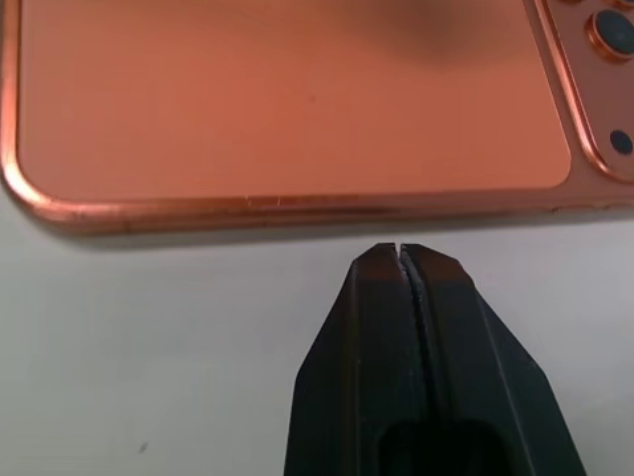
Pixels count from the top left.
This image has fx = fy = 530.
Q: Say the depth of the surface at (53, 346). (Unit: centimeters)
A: 9.1 cm.
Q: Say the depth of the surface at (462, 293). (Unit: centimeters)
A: 7.3 cm.
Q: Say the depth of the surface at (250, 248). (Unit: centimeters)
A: 10.4 cm.
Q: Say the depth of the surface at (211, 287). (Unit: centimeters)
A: 10.0 cm.
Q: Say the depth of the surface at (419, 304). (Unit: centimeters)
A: 7.3 cm.
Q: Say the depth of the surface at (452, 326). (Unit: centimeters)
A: 6.7 cm.
